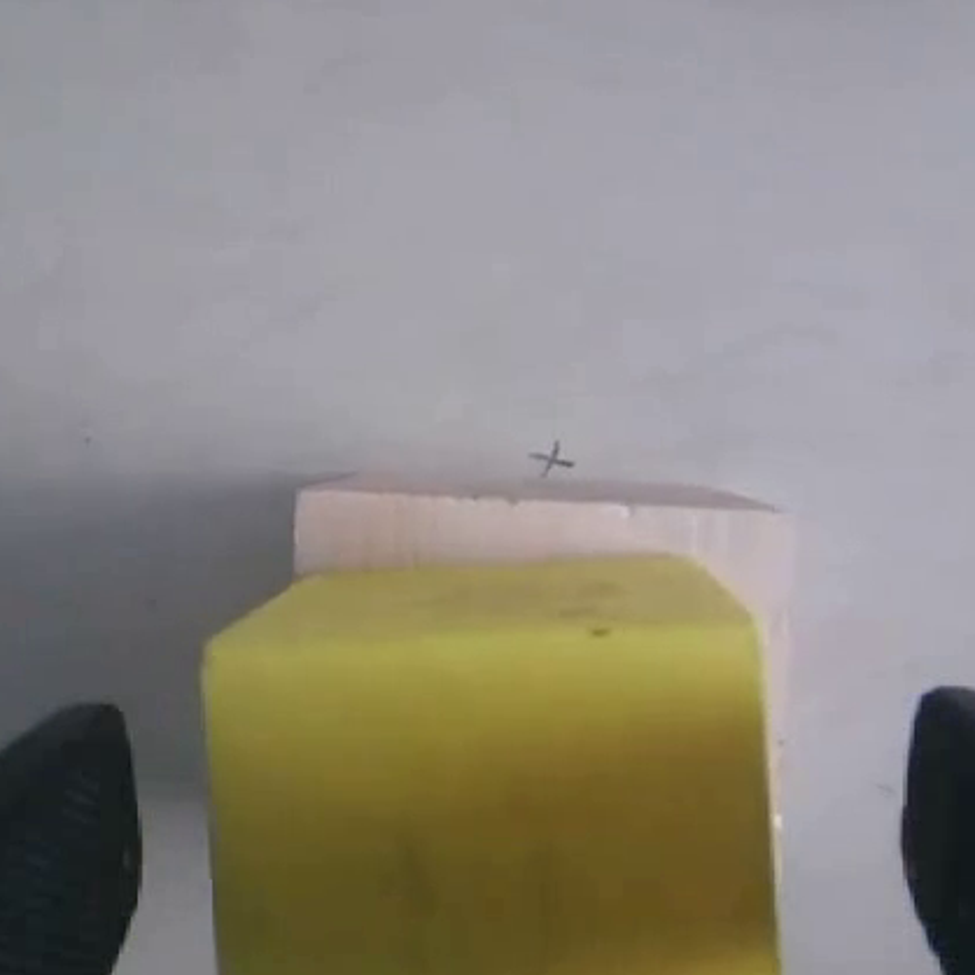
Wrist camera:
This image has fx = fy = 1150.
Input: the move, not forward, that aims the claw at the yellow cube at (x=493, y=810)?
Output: Left by 0.1 inches, then down by 0.0 inches
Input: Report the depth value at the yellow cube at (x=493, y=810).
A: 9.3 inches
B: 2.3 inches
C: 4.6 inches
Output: C
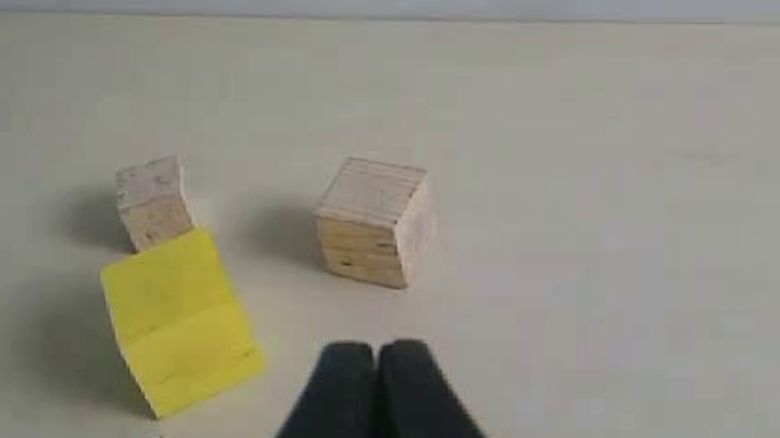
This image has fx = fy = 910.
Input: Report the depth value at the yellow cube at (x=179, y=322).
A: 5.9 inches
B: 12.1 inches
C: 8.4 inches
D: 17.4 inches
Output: D
